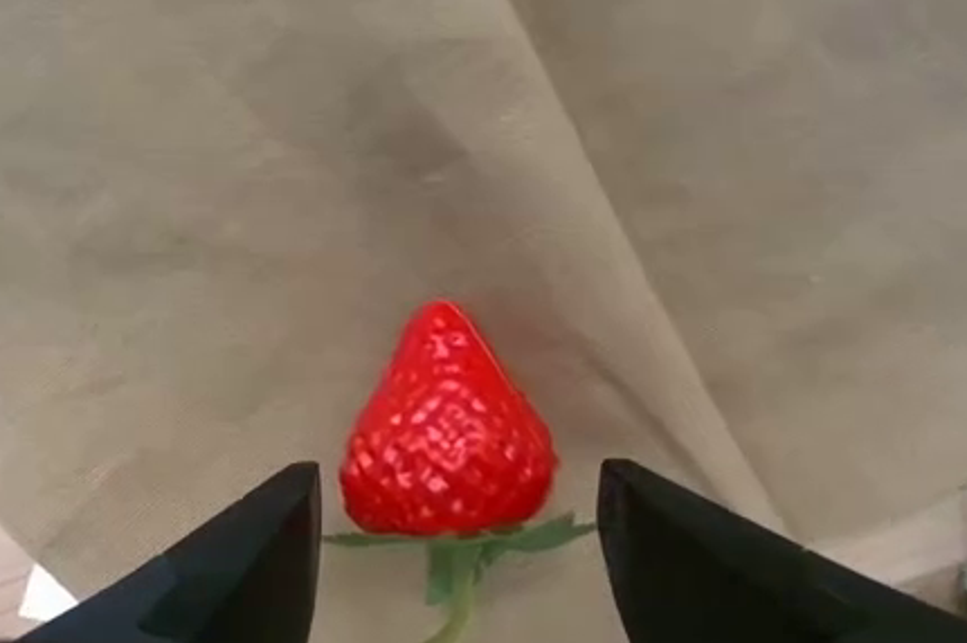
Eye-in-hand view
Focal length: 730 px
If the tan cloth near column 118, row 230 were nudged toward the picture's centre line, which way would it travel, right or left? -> right
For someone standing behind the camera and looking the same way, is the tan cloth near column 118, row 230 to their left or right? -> left
